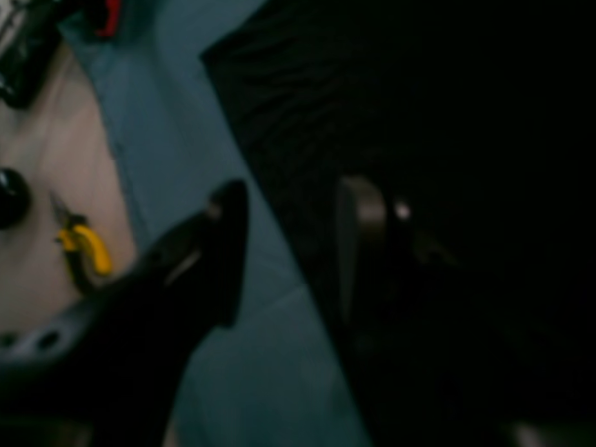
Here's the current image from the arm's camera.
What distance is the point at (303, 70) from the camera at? about 30.3 centimeters
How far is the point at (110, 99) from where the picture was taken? about 44.2 centimeters
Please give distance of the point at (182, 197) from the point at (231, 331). about 14.2 centimeters
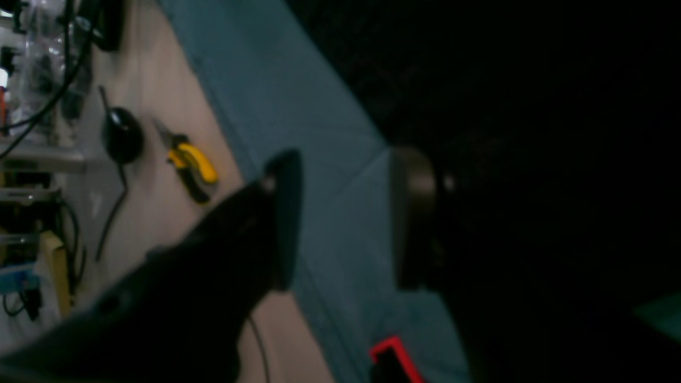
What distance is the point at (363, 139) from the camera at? about 26.5 centimeters
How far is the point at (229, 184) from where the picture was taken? about 39.2 centimeters
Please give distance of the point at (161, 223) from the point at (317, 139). about 34.1 centimeters
